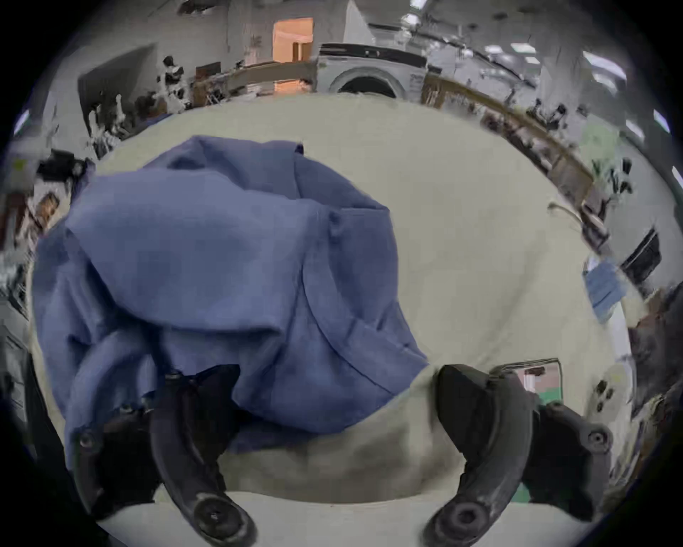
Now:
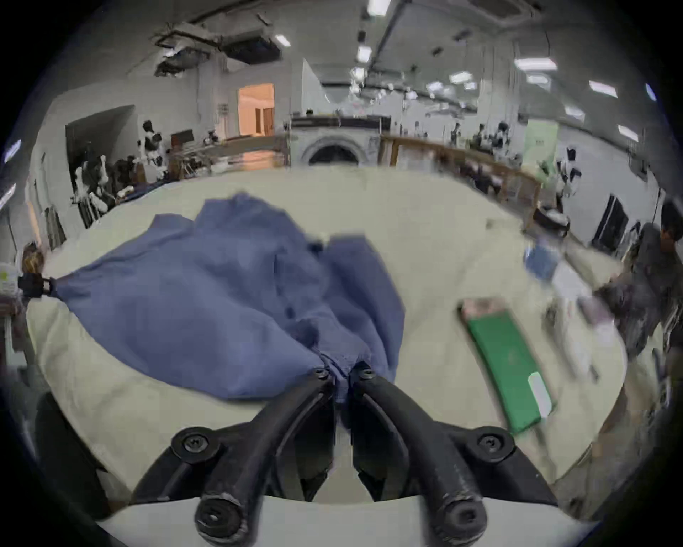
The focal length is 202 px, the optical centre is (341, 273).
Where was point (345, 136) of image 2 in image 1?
[383, 69]
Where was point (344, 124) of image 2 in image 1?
[383, 56]
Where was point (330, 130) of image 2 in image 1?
[366, 61]
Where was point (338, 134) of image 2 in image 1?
[375, 66]
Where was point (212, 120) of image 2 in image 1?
[243, 51]
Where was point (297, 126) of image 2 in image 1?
[328, 53]
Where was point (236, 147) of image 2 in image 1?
[257, 75]
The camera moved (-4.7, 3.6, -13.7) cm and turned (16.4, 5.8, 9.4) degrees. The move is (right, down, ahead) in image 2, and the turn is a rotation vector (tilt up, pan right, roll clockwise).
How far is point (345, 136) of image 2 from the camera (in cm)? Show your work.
Same point in image 1: (383, 69)
Lens distortion: too large to triangulate
Depth ≈ 112.4 cm
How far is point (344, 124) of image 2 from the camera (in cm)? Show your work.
Same point in image 1: (383, 56)
Lens distortion: too large to triangulate
Depth ≈ 106.3 cm
